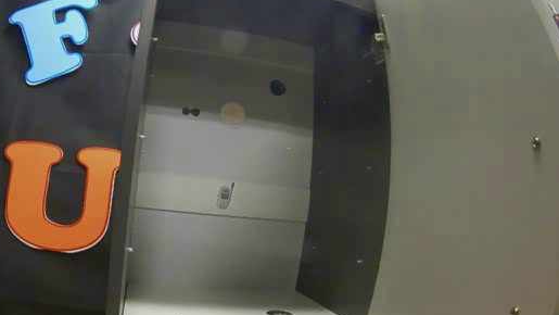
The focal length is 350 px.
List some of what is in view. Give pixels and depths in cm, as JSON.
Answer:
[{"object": "dark cabinet", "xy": [128, 235], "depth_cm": 34.5}]

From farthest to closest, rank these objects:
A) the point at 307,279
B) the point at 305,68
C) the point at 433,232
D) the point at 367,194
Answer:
the point at 305,68, the point at 307,279, the point at 367,194, the point at 433,232

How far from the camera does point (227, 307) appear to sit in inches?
19.06

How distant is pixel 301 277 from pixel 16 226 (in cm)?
66.0

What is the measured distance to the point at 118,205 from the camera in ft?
1.057

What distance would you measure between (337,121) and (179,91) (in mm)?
301

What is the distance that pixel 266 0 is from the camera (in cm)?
53.5

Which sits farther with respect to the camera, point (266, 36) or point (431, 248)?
point (266, 36)

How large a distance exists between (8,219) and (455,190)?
34.44 inches

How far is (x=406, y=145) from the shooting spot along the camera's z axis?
0.442 m

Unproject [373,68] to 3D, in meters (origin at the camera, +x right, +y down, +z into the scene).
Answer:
(0.157, -0.158, 0.529)

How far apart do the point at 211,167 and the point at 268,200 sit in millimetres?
130

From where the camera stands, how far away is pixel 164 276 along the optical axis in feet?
1.864

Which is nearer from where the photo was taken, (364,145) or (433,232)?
(433,232)

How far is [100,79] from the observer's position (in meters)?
0.782

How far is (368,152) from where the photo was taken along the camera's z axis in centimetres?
52.6

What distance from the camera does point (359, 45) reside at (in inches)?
22.43

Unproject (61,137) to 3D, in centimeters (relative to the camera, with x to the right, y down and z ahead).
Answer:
(-51.4, -6.8, 71.2)
